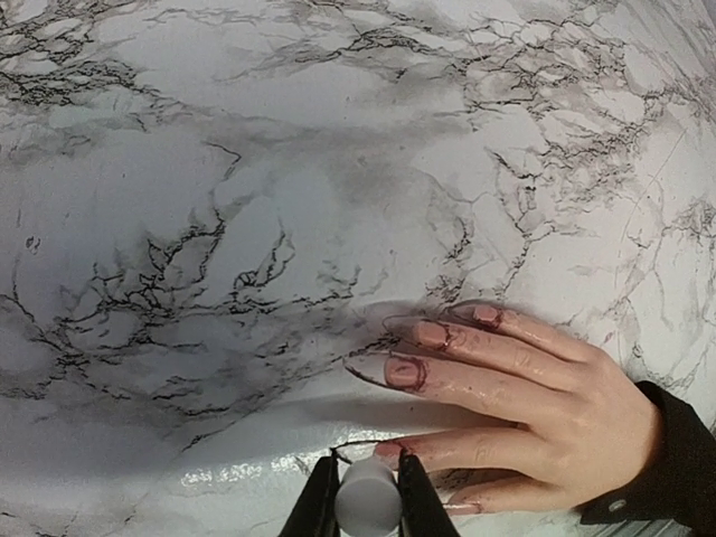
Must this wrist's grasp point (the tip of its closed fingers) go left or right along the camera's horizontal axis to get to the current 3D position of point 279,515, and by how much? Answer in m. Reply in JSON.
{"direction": "left", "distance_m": 0.037}

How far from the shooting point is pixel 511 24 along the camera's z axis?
7.12 inches

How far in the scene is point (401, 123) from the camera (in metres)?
0.156

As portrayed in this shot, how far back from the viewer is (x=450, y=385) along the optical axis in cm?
12.4

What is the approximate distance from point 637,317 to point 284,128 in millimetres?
230

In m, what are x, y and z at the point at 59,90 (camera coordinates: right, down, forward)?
(-0.133, -0.081, 0.113)

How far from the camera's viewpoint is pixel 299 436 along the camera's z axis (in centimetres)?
13.8

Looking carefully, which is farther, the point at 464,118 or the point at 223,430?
the point at 464,118

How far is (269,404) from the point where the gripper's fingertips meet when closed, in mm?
57

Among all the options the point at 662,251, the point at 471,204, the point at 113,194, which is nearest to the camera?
the point at 113,194

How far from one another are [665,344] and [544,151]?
168mm

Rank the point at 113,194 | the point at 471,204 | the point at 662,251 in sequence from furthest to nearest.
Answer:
the point at 662,251, the point at 471,204, the point at 113,194

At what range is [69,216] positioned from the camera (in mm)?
116

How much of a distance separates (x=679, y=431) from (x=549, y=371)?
0.109 meters

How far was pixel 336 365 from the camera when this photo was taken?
0.143 m

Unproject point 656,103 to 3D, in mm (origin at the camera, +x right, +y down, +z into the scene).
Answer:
(240, -142, 225)

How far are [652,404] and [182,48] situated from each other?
0.292 metres

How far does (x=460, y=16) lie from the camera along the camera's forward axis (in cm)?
17.0

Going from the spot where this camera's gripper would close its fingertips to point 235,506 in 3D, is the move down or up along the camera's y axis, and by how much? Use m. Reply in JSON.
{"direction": "down", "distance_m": 0.041}

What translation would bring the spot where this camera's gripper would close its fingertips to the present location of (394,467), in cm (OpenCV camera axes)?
(0.9, 1.2, 2.5)

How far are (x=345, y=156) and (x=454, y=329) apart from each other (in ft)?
0.266

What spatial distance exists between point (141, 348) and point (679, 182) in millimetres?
368

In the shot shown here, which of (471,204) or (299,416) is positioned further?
(471,204)

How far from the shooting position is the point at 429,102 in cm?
16.1

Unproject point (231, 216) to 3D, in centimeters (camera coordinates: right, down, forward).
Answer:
(-5.0, -2.2, 13.5)

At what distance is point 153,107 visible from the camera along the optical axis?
12.6cm
